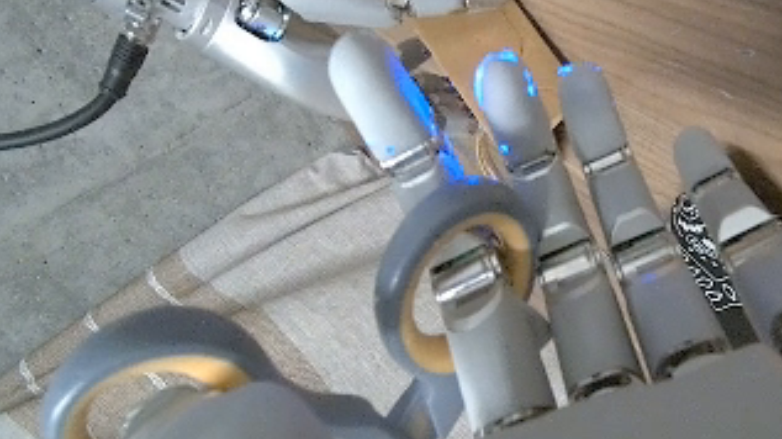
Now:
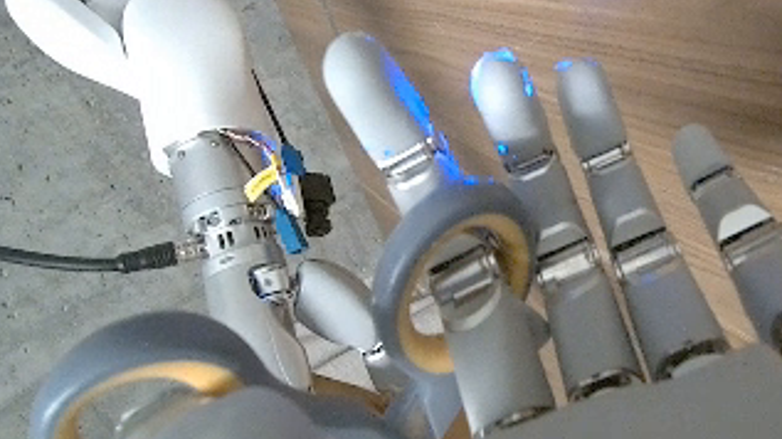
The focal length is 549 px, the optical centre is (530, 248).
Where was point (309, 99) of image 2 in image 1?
out of view
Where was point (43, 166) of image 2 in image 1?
out of view
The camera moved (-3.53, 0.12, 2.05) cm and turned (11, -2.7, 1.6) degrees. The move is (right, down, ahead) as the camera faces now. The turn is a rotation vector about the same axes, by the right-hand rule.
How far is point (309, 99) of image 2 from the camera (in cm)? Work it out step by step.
Same point in image 1: out of view, so can't triangulate
Depth: about 87.7 cm
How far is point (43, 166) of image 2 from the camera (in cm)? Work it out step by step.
Same point in image 1: out of view, so can't triangulate
Depth: about 70.0 cm
